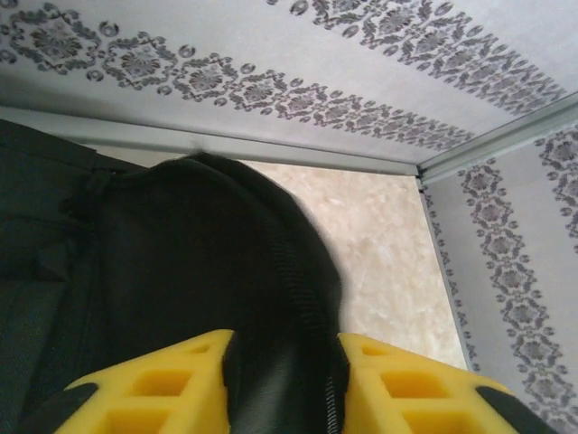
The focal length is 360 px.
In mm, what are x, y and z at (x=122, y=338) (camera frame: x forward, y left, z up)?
(196, 89, -66)

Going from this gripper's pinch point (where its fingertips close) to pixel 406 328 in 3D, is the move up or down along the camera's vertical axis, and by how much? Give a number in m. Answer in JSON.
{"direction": "down", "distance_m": 0.123}

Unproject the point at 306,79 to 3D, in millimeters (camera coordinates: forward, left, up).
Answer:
(364, -24, 145)

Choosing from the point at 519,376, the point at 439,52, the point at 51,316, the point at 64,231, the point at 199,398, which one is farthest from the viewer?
the point at 519,376

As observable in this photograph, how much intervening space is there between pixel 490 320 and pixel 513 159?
0.287 m

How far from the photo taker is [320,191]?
19.12 inches

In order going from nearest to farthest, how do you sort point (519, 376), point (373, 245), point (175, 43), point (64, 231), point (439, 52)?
point (64, 231)
point (175, 43)
point (439, 52)
point (373, 245)
point (519, 376)

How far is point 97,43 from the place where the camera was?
0.266 m

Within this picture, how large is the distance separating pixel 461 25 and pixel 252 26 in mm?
199

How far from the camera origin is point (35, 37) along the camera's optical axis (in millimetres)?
250

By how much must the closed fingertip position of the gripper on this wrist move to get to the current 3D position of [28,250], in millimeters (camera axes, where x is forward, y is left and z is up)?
(100, 141, 17)

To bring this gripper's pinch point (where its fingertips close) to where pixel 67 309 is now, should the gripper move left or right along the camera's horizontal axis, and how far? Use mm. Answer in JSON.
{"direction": "left", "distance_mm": 118}

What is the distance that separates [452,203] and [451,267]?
124 millimetres

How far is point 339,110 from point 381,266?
230mm

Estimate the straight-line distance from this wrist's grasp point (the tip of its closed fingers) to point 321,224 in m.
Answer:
0.381

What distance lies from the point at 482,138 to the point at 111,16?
597 mm

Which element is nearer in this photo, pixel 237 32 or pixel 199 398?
pixel 199 398

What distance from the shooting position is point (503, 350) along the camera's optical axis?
620 millimetres

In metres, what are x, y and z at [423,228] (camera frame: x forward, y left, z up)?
(0.616, -0.243, -0.014)

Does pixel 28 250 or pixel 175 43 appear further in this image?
pixel 175 43

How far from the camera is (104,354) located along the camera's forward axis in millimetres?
195

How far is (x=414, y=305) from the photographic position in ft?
1.773

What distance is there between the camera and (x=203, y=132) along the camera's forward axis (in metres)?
0.415

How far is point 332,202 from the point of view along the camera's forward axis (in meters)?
0.494

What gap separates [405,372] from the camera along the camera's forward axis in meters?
0.071

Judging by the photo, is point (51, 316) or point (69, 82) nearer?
point (51, 316)

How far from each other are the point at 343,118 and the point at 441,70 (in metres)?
0.125
